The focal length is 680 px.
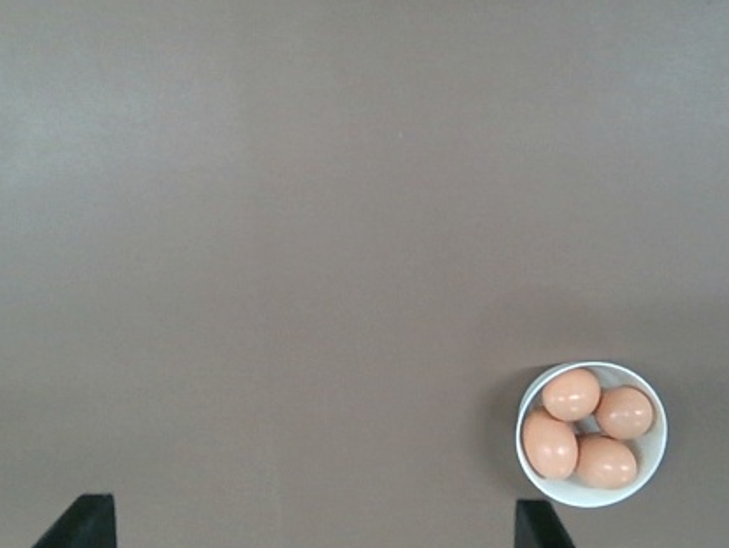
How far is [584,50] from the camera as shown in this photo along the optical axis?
53.9 centimetres

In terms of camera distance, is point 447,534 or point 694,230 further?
point 447,534

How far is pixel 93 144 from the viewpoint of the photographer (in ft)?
1.815

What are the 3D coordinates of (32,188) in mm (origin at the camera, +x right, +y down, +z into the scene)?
(-274, -70, 559)

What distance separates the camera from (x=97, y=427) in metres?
0.585

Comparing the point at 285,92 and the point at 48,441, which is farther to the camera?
the point at 48,441

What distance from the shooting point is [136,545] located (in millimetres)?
598

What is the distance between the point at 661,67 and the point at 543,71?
9.5 centimetres

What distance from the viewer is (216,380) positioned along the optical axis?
0.578m

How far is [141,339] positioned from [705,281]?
47.4cm

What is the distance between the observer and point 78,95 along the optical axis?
1.798ft

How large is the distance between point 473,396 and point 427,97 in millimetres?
251

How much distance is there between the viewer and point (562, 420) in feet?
1.774

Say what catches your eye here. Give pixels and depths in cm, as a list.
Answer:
- round white bowl [559,489]: 54.3 cm

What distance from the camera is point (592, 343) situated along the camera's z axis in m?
0.569

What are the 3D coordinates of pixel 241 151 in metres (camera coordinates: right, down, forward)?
(-0.100, -0.099, 0.552)

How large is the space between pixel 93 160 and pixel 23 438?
248mm
